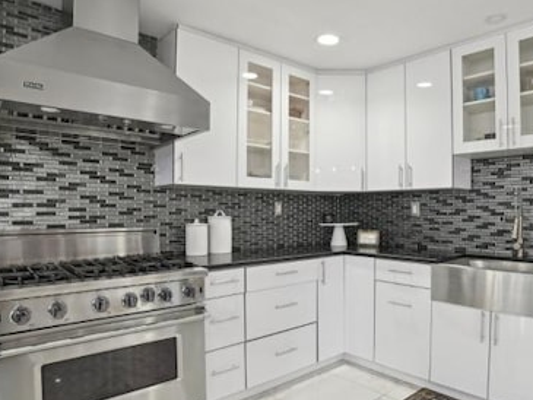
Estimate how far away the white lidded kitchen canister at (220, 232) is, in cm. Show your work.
Edges: (219, 209), (221, 254)
Physical span ≈ 32.8 cm
Span in pixels = √((221 - 219)² + (254 - 209)²) = 45 px
Focal length ≈ 410 px
Depth = focal length × physical span / span in pixels = 410 × 32.8 / 45 = 298.8 cm
